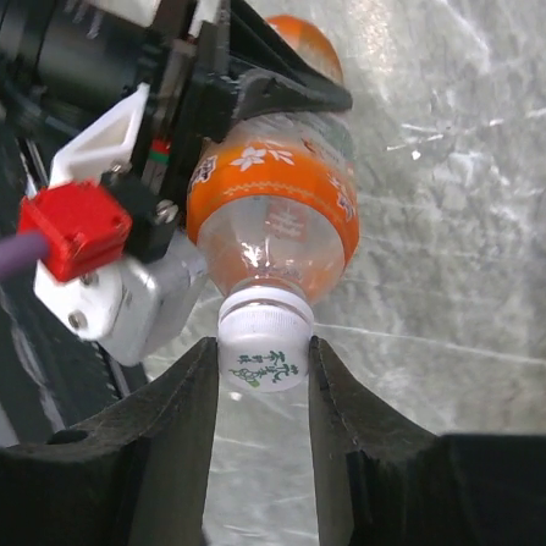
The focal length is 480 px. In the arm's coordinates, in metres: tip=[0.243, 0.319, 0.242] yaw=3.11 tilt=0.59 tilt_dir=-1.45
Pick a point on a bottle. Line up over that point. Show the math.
Bottle: at (274, 222)
Spot straight below the gripper: (304, 229)
Offset right in the image ≈ 0.001 m
Offset up in the image ≈ 0.036 m
Image right, in the arm's axes = (cos(yaw), sin(yaw)) = (cos(3.11), sin(3.11)) = (-1.000, 0.032)
Image up, in the arm's axes = (-sin(yaw), cos(yaw)) = (-0.032, -1.000)
Move = offset right × image right + offset up × image up = 0.001 × (-1.000, 0.032) + 0.036 × (-0.032, -1.000) = (-0.002, -0.036) m
New position = tip + move = (0.243, 0.319) + (-0.002, -0.036) = (0.241, 0.283) m
Length of the move = √((-0.002)² + (-0.036)²) = 0.036 m
Lined up before the move (within 0.02 m)? 0.036 ≥ 0.02, so no
